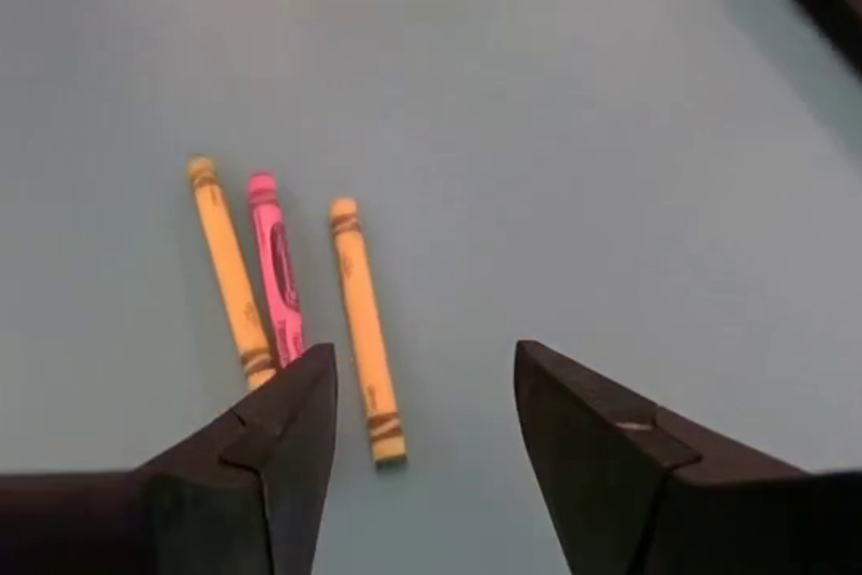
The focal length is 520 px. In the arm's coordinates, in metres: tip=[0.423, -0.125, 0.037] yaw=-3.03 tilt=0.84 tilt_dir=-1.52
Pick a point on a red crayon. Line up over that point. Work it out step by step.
Red crayon: pixel (267, 213)
Going straight down, the gripper lands at: (404, 413)
Error right in the picture ≈ -0.042 m
Error up in the picture ≈ 0.056 m
Picture right, in the arm's axes = (cos(yaw), sin(yaw)) = (cos(-3.03), sin(-3.03)) = (-0.994, -0.111)
Picture up, in the arm's axes = (-sin(yaw), cos(yaw)) = (0.111, -0.994)
Move = error right · picture right + error up · picture up = -0.042 · (-0.994, -0.111) + 0.056 · (0.111, -0.994) = (0.048, -0.051) m
New position = tip + move = (0.423, -0.125) + (0.048, -0.051) = (0.471, -0.176) m
Length of the move = √(0.048² + (-0.051)²) = 0.070 m
Lined up already (within 0.02 m)? 0.070 ≥ 0.02, so no
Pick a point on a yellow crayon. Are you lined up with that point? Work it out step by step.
Yellow crayon: pixel (348, 238)
Going straight down, the gripper lands at: (404, 413)
Error right in the picture ≈ -0.017 m
Error up in the picture ≈ 0.049 m
Picture right, in the arm's axes = (cos(yaw), sin(yaw)) = (cos(-3.03), sin(-3.03)) = (-0.994, -0.111)
Picture up, in the arm's axes = (-sin(yaw), cos(yaw)) = (0.111, -0.994)
Move = error right · picture right + error up · picture up = -0.017 · (-0.994, -0.111) + 0.049 · (0.111, -0.994) = (0.022, -0.047) m
New position = tip + move = (0.423, -0.125) + (0.022, -0.047) = (0.445, -0.172) m
Length of the move = √(0.022² + (-0.047)²) = 0.052 m
Lined up (within 0.02 m)? 0.052 ≥ 0.02, so no
